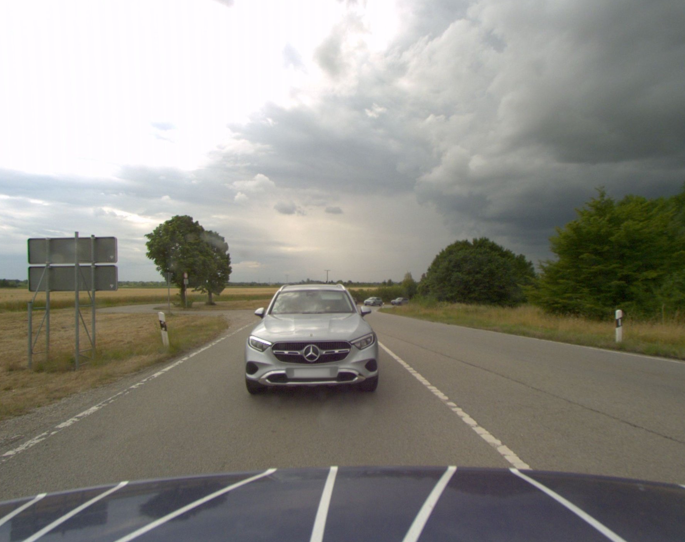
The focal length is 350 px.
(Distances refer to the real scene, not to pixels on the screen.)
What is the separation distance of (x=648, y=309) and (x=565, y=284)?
3.59 metres

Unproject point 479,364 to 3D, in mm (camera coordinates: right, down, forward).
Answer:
(3018, 2077, 7717)

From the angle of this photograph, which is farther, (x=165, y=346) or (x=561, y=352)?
(x=561, y=352)

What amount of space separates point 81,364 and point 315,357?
6870 mm

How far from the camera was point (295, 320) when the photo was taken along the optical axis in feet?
20.5

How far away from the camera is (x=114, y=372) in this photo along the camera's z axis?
7.00 metres

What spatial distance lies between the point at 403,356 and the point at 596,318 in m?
13.7

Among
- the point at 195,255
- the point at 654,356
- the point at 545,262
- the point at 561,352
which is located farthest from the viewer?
the point at 195,255

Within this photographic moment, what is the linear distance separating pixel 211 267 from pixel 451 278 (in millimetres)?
22943

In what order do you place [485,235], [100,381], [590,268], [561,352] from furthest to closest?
[485,235] → [590,268] → [561,352] → [100,381]

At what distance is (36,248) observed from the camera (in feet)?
25.9

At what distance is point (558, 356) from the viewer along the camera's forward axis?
350 inches

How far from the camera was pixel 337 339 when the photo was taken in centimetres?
481

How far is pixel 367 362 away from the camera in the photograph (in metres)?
4.73

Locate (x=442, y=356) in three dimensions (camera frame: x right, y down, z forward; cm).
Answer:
(247, 212, 866)

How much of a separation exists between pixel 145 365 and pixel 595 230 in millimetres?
19463

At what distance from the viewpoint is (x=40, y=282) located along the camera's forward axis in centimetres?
782

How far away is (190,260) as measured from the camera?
30210mm

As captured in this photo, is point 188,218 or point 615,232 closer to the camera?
point 615,232

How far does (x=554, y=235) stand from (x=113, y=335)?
73.3 feet

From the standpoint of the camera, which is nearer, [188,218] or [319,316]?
[319,316]

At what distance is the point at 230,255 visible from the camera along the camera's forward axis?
39839 mm

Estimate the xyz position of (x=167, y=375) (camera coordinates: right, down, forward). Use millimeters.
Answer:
(-3463, 2064, 6715)
